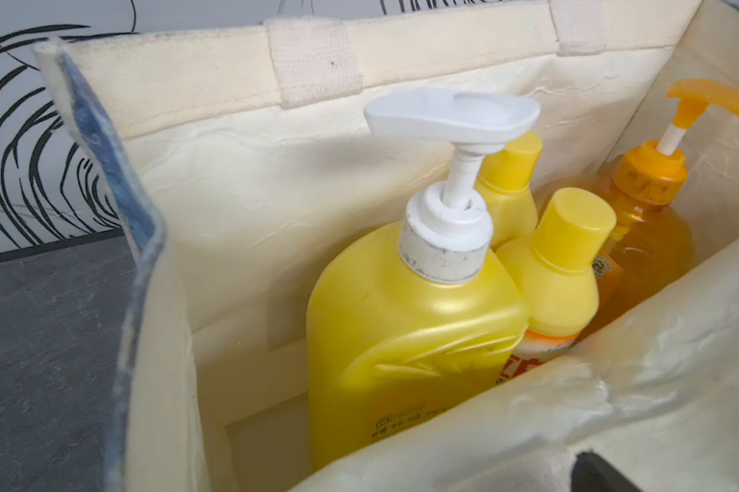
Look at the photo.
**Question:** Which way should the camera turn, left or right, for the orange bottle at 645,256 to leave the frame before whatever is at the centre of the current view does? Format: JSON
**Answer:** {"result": "left"}

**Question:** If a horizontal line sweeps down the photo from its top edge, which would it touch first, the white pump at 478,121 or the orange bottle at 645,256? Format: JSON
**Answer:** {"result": "the white pump"}

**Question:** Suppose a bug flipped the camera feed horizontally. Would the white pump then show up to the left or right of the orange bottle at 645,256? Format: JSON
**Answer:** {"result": "right"}

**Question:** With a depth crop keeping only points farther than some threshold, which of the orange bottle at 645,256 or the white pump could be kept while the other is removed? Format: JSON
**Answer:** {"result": "the orange bottle"}

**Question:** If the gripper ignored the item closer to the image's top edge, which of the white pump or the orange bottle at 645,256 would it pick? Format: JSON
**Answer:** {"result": "the orange bottle"}

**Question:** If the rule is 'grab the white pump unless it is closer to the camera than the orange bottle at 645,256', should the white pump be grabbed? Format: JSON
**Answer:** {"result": "no"}

